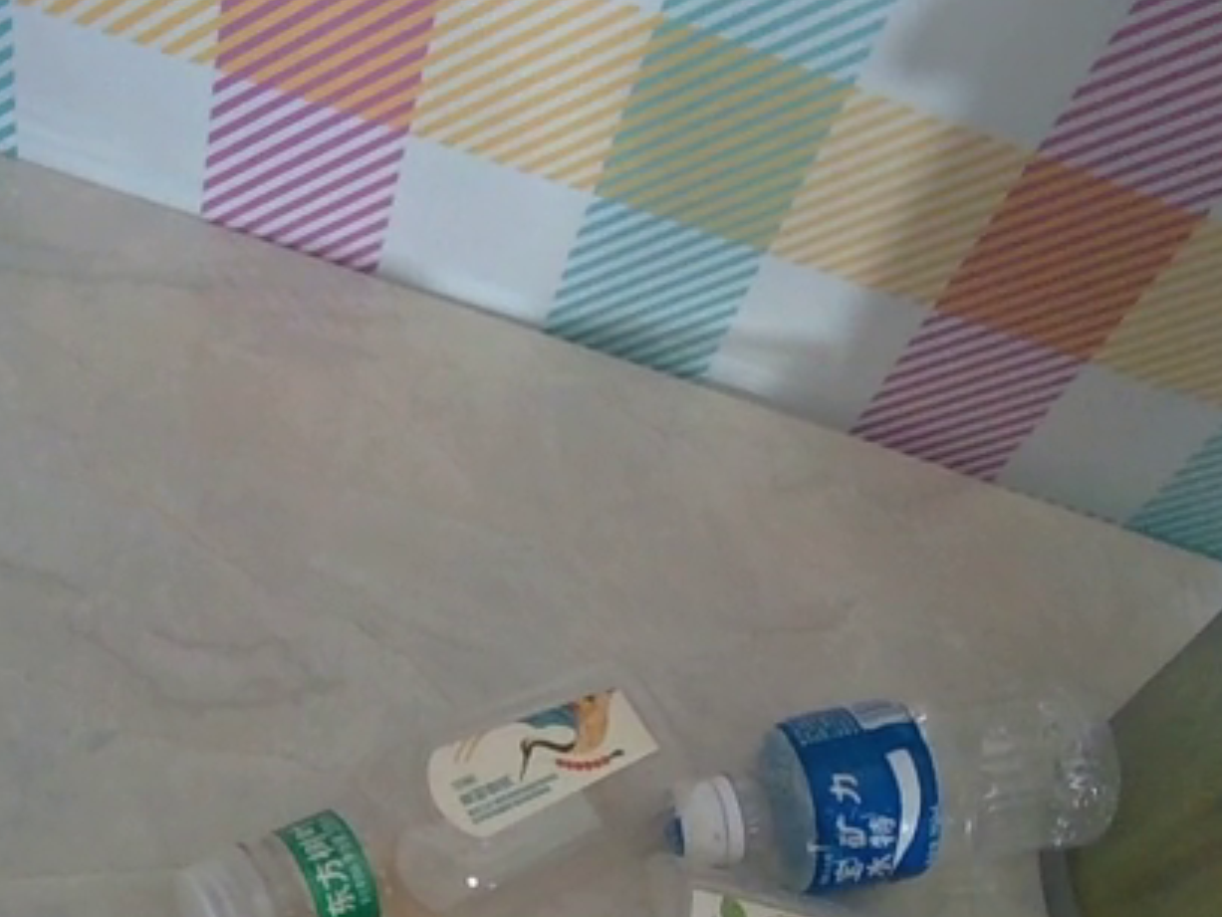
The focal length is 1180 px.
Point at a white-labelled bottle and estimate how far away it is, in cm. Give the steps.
Pixel: (482, 804)
Endpoints: (394, 755), (457, 916)
Size in pixels = √((457 − 394)² + (916 − 755)²) = 173 px
Real size ≈ 5.3 cm
Distance from the camera = focal length × real size / size in pixels = 1180 × 5.3 / 173 = 36.2 cm
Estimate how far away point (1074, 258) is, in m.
0.544
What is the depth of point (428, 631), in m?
0.457
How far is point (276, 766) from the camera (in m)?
0.402
